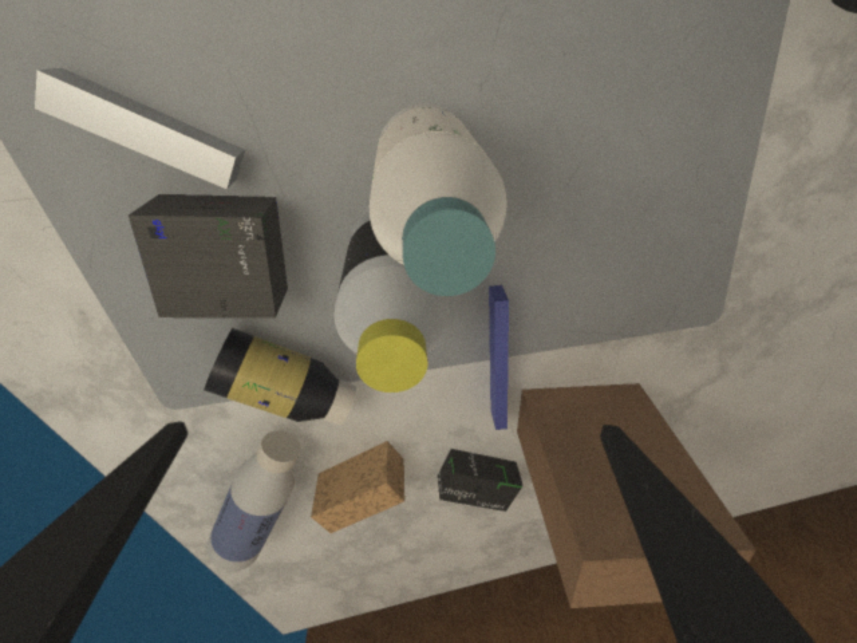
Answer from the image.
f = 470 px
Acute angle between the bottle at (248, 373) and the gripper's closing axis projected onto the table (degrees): 29°
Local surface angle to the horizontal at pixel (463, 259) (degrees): 0°
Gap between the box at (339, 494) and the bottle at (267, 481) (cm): 1.9 cm
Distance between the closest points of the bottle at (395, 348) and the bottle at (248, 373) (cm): 6.4 cm
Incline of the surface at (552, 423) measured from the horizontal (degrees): 90°
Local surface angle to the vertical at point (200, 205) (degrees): 0°
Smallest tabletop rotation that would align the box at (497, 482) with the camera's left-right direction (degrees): 19°
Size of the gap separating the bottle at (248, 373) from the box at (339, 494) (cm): 5.8 cm
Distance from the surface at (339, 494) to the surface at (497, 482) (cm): 12.9 cm
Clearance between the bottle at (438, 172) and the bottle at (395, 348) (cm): 0.6 cm
